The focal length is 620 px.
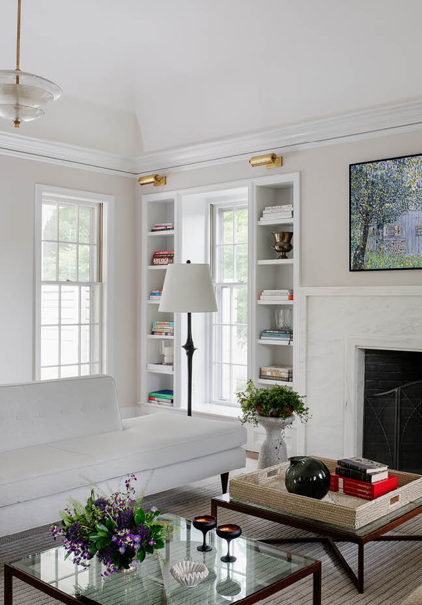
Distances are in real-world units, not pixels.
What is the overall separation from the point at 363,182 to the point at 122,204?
264cm

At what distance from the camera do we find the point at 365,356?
4677 mm

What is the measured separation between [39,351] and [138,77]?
2.63 meters

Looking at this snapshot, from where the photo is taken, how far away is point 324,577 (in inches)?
115

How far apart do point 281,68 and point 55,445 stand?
3265mm

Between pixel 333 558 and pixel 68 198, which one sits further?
pixel 68 198

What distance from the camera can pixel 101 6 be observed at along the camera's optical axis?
453 cm

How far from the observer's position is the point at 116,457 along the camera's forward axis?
135 inches

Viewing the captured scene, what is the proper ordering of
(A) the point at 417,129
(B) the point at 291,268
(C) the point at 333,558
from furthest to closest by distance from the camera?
(B) the point at 291,268, (A) the point at 417,129, (C) the point at 333,558

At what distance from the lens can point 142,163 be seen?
630cm

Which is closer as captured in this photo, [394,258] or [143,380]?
[394,258]

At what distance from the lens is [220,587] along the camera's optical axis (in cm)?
216

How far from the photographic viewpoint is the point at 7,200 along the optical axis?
17.6 ft

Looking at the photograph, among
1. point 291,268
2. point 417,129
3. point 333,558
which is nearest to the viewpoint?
point 333,558

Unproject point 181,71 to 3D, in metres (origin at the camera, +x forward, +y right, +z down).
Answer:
(5.36, -0.25, -1.98)

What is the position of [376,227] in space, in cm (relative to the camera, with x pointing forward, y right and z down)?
(456, 121, -55)

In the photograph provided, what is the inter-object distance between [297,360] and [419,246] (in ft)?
4.34

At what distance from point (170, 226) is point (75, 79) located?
1596 mm

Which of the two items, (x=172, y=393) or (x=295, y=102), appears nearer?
(x=295, y=102)

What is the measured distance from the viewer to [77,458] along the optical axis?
333cm

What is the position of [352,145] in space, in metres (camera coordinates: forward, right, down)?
(4.76, 1.08, -1.20)

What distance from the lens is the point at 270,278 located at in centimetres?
552

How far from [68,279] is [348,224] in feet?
9.11
